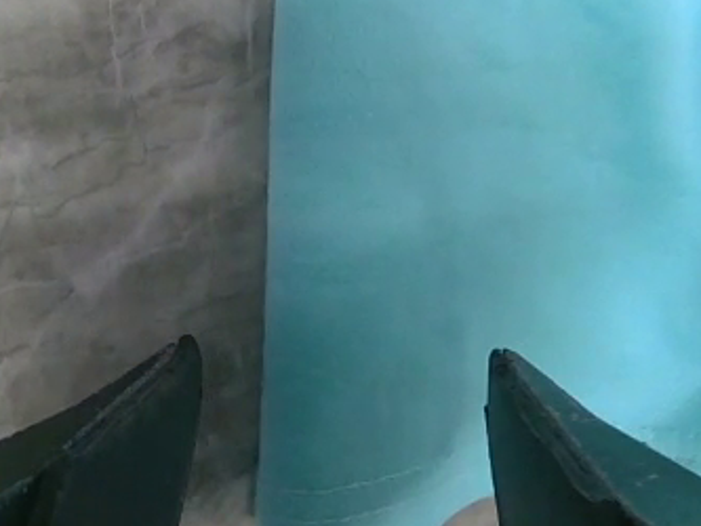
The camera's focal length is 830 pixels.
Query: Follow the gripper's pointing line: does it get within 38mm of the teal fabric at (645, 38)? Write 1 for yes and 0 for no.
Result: 0
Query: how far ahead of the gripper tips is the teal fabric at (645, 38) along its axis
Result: 7.3cm
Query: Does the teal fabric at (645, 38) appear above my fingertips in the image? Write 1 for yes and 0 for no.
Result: 1
